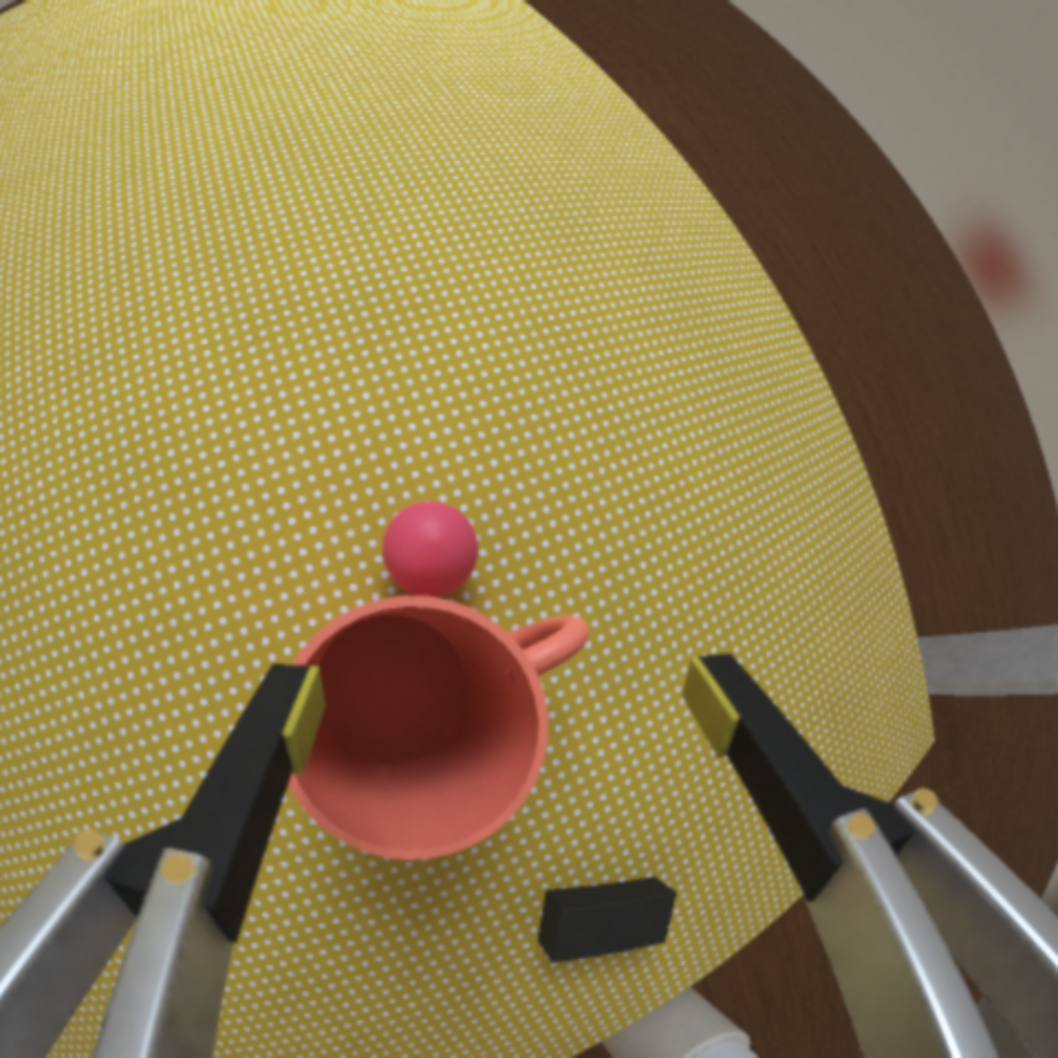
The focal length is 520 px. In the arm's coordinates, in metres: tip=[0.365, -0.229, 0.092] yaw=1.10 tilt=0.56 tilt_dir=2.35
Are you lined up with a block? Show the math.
Block: pixel (605, 918)
Spot straight below the gripper: (422, 653)
Offset right in the picture ≈ 0.088 m
Offset up in the picture ≈ -0.144 m
Picture right, in the arm's axes = (cos(yaw), sin(yaw)) = (cos(1.10), sin(1.10)) = (0.454, 0.891)
Picture up, in the arm's axes = (-sin(yaw), cos(yaw)) = (-0.891, 0.454)
Move = offset right · picture right + offset up · picture up = 0.088 · (0.454, 0.891) + (-0.144) · (-0.891, 0.454) = (0.168, 0.013) m
Target = tip + move = (0.365, -0.229) + (0.168, 0.013) = (0.533, -0.216) m
Length of the move = √(0.168² + 0.013²) = 0.169 m
Lined up (within 0.02 m)? 0.169 ≥ 0.02, so no
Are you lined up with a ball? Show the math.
Ball: pixel (430, 549)
Spot straight below the gripper: (422, 653)
Offset right in the picture ≈ -0.001 m
Offset up in the picture ≈ 0.044 m
Picture right, in the arm's axes = (cos(yaw), sin(yaw)) = (cos(1.10), sin(1.10)) = (0.454, 0.891)
Picture up, in the arm's axes = (-sin(yaw), cos(yaw)) = (-0.891, 0.454)
Move = offset right · picture right + offset up · picture up = -0.001 · (0.454, 0.891) + 0.044 · (-0.891, 0.454) = (-0.040, 0.019) m
Target = tip + move = (0.365, -0.229) + (-0.040, 0.019) = (0.325, -0.210) m
Length of the move = √((-0.040)² + 0.019²) = 0.044 m
Lined up (within 0.02 m)? 0.044 ≥ 0.02, so no
